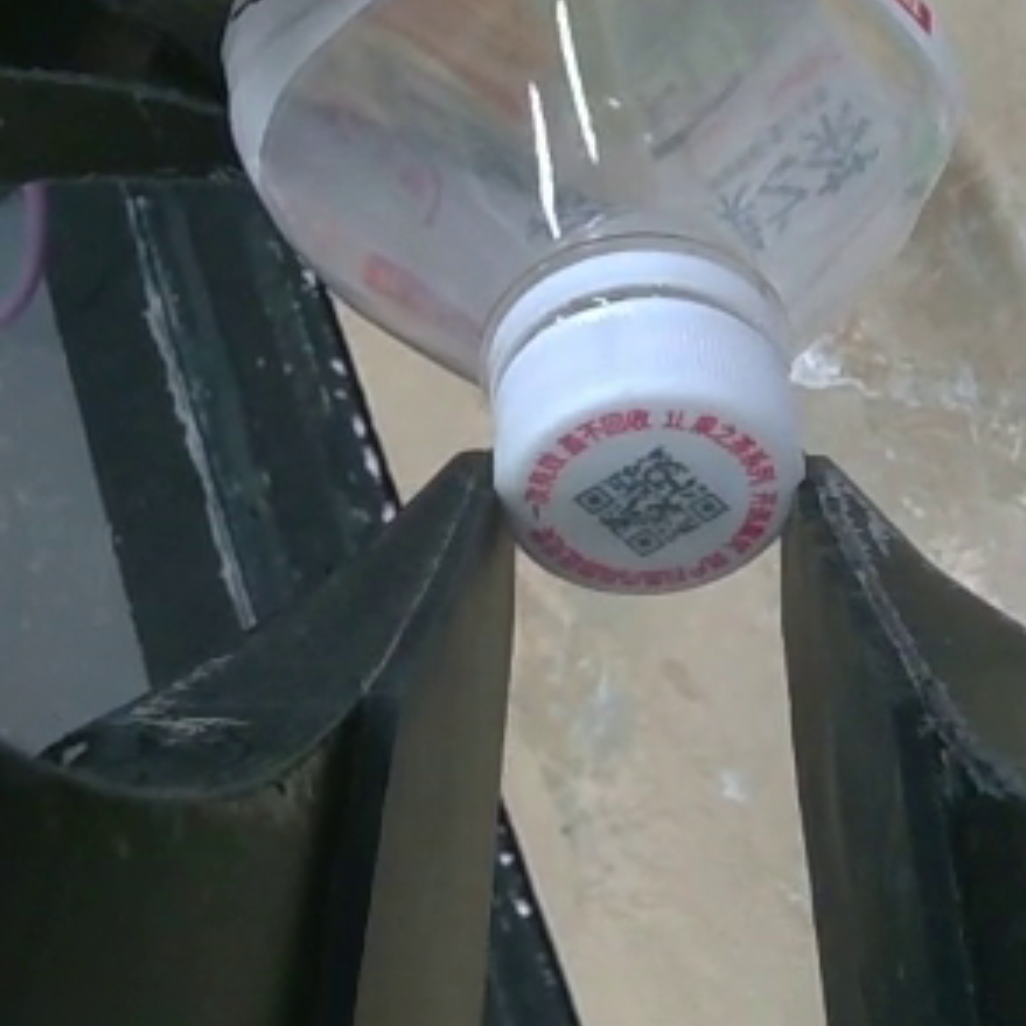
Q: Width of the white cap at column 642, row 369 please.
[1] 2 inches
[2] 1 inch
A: 2
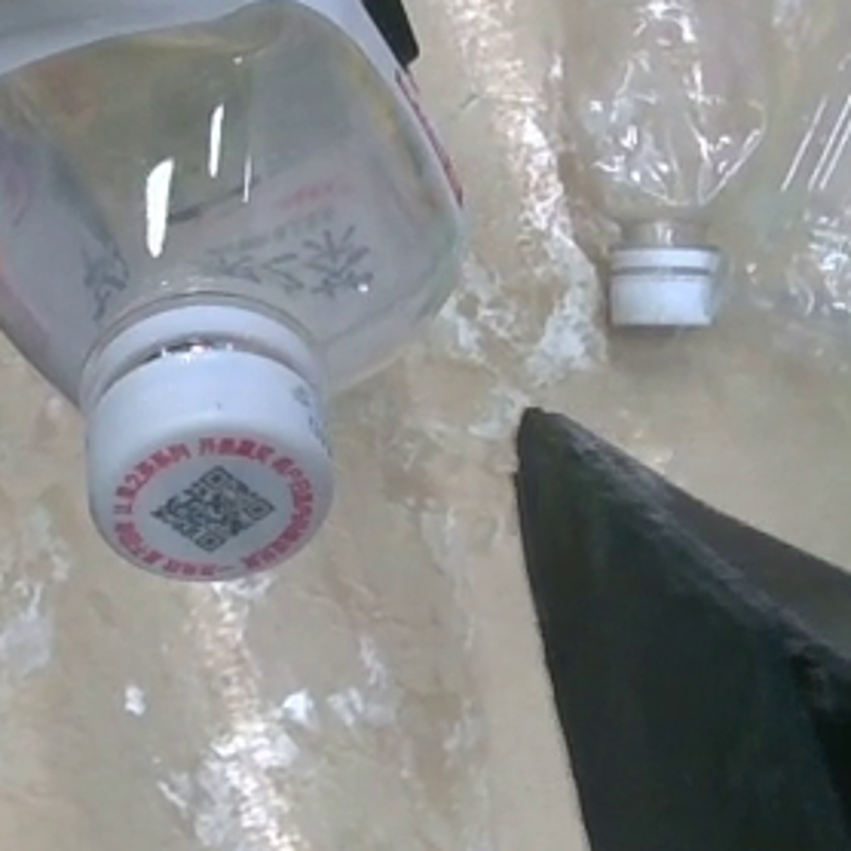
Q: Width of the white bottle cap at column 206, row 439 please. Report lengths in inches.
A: 1 inch.
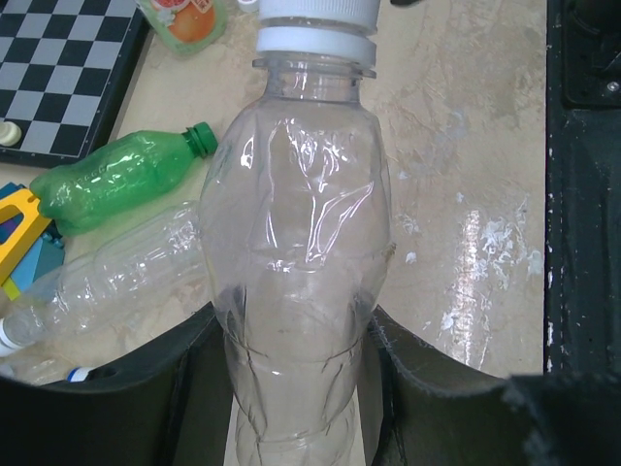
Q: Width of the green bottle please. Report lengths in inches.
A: 2 inches.
